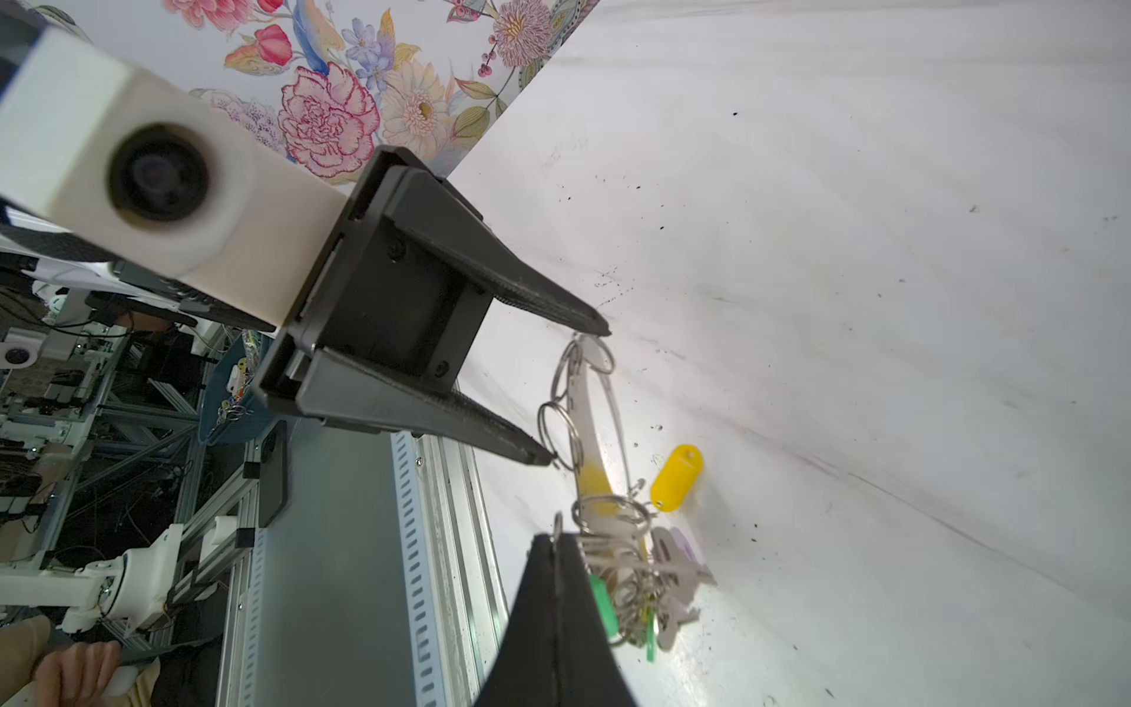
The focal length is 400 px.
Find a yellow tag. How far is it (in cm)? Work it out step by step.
Location: (681, 469)
Opposite edges: (658, 508), (695, 447)
Span in pixels = sqrt((695 - 658)^2 + (508 - 447)^2) = 71 px
Physical span: about 4.9 cm
Depth = focal length * physical span / span in pixels = 400 * 4.9 / 71 = 27.6 cm
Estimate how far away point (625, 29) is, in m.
0.482
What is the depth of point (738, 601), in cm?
24.8
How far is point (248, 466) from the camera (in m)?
0.714
